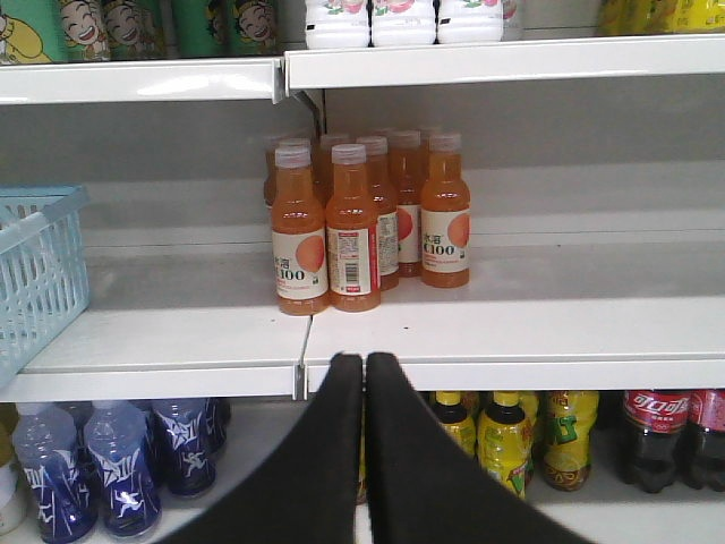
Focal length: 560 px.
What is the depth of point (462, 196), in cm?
70.5
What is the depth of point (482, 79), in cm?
46.5
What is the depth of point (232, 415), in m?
0.976
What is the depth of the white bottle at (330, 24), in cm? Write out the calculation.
Actual span: about 6.0 cm
Edges: (306, 24), (368, 24)
Apparent span = 368 - 306 = 62 px
Depth = focal length * actual span / apparent span = 560 * 6.0 / 62 = 54.2 cm
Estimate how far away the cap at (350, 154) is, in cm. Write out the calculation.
Actual span: about 3.7 cm
Edges: (332, 154), (365, 154)
Apparent span = 365 - 332 = 33 px
Depth = focal length * actual span / apparent span = 560 * 3.7 / 33 = 62.8 cm
